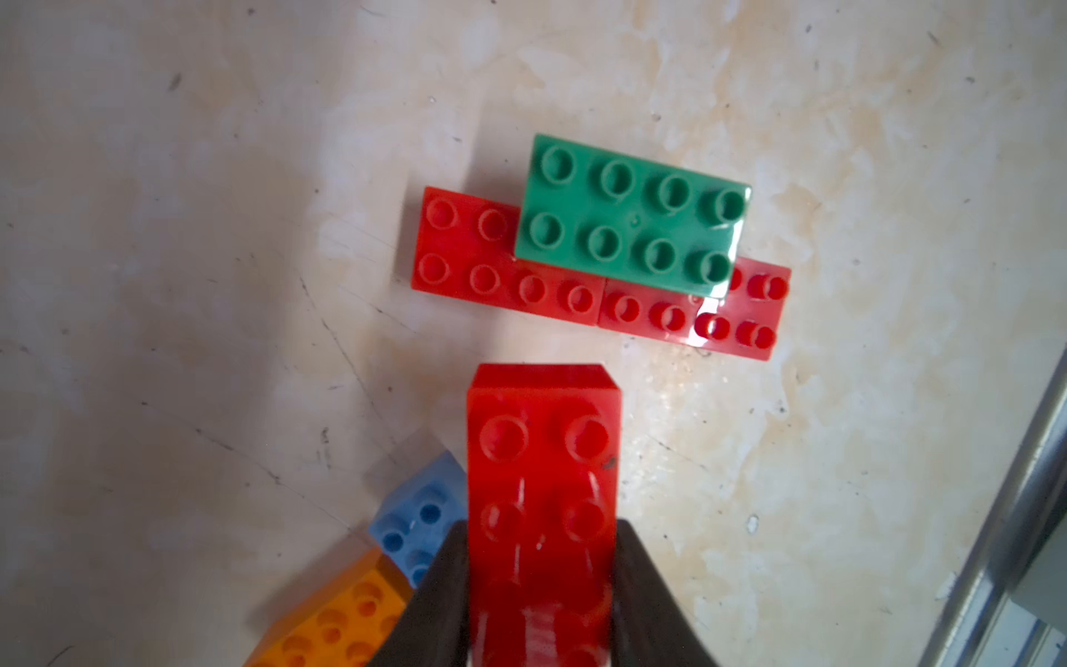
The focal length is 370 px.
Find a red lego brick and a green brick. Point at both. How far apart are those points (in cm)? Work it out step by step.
Red lego brick: pixel (542, 413), depth: about 7.2 cm
Green brick: pixel (628, 218), depth: about 10.4 cm
Difference across the image: about 5.0 cm
Depth difference = 10.4 - 7.2 = 3.2 cm
Total distance = sqrt(difference across the image^2 + depth difference^2) = sqrt(5.0^2 + 3.2^2) = 5.9 cm
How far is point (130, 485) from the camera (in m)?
0.14
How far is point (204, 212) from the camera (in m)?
0.13
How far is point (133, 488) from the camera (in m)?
0.14
